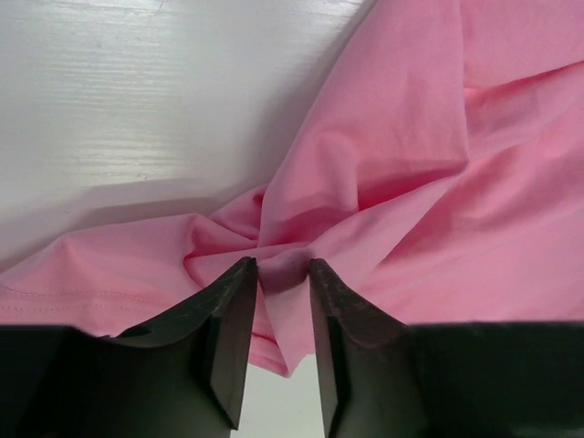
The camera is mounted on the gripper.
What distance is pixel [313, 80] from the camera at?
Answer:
The depth is 0.159 m.
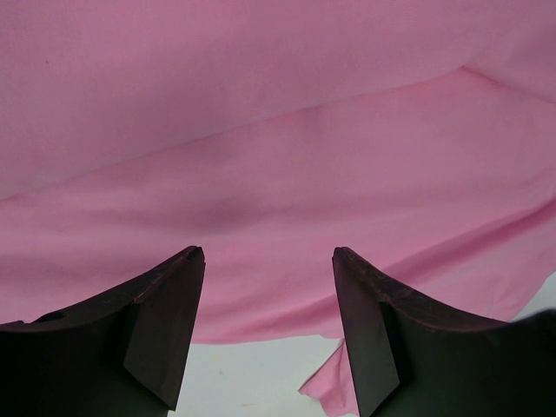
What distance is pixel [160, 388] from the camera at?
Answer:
The depth is 0.098 m.
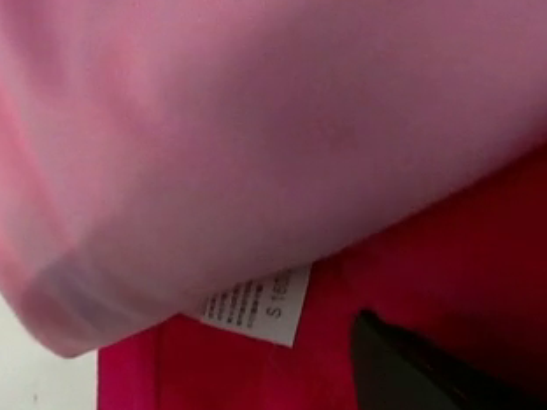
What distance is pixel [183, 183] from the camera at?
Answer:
The depth is 0.116 m.
